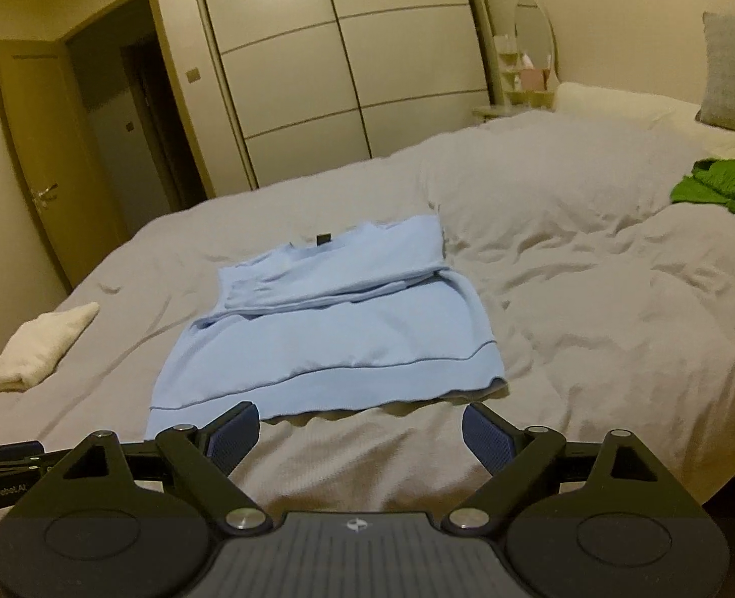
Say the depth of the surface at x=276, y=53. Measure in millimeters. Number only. 1774
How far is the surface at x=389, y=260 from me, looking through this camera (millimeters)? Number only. 685
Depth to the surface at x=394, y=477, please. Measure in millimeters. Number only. 304
